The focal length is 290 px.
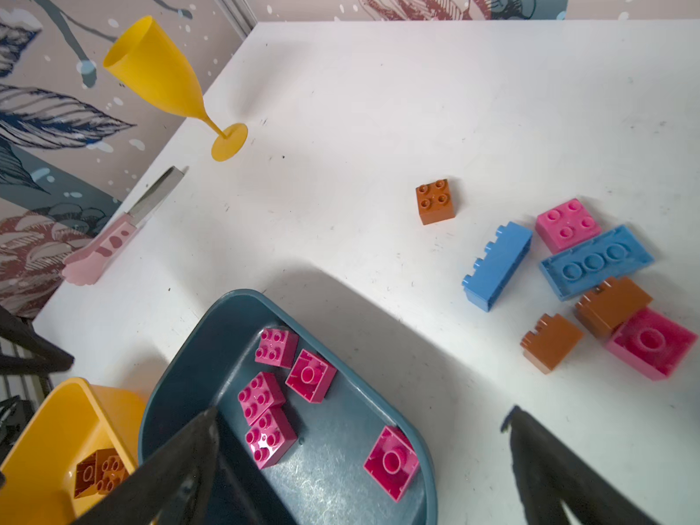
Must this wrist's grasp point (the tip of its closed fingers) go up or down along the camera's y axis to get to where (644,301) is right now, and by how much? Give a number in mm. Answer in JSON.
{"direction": "up", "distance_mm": 26}

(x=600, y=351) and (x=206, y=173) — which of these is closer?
(x=600, y=351)

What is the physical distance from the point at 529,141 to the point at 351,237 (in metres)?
0.200

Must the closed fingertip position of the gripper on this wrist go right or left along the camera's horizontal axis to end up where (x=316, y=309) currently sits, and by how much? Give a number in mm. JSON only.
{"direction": "left", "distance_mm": 39}

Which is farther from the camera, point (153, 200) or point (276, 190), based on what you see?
point (153, 200)

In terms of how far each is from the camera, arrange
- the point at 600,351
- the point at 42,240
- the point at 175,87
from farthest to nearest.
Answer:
the point at 42,240 > the point at 175,87 > the point at 600,351

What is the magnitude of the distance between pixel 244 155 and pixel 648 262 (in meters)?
0.494

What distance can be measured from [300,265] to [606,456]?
29.6cm

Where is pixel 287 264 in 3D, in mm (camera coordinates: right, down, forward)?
(-73, 1, 354)

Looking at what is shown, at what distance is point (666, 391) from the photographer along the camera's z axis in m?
0.180

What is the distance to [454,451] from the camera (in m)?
0.218

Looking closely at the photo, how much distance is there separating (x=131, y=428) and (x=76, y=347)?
26.7cm

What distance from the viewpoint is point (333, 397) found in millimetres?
269

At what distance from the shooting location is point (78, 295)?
1.727ft

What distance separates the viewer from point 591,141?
254 mm

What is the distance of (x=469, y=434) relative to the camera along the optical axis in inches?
8.58

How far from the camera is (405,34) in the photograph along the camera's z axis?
0.418 metres

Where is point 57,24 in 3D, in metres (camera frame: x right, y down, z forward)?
(-0.473, -0.362, 0.497)

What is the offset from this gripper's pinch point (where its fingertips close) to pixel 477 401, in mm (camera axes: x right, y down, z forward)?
(94, 51, 128)

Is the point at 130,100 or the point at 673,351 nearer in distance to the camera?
the point at 673,351

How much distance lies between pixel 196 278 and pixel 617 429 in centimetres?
45.2

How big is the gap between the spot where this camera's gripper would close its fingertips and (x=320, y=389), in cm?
17.5

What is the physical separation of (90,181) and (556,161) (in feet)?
2.553

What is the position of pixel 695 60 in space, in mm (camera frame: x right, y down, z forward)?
(304, -167, 241)

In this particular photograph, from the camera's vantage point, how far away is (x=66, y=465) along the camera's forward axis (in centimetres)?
37.1

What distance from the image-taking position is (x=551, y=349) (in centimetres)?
18.8

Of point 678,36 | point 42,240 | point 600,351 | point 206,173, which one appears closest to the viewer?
point 600,351
